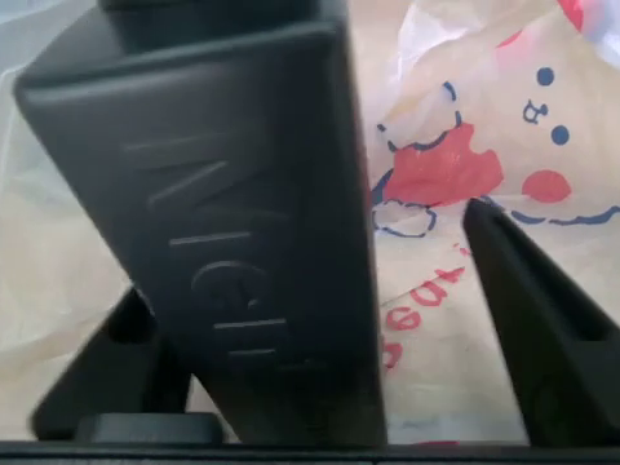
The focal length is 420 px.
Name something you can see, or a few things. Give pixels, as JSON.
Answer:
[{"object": "bottle", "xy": [238, 220]}]

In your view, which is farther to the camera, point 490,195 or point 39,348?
point 490,195

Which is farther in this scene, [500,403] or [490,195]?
[490,195]

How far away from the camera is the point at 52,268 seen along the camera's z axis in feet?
0.435

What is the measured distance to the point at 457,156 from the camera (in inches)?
6.72

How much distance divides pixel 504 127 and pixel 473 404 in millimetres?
112

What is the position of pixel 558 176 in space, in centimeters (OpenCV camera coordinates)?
(9.5, -2.2, 15.9)

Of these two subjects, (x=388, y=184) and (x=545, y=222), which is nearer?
(x=545, y=222)

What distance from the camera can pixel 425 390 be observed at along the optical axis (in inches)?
4.49

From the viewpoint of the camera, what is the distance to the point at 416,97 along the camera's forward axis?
18.1 cm

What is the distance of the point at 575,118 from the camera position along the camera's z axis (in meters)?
0.158

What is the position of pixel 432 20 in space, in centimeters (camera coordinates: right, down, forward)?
(4.9, -8.7, 16.9)

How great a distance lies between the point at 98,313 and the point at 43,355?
0.064ft

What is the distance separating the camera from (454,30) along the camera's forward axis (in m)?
0.169

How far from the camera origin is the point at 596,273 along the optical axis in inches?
5.21

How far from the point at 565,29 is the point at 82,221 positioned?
0.181 meters

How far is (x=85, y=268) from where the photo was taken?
0.444ft

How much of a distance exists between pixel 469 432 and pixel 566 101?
0.128 metres
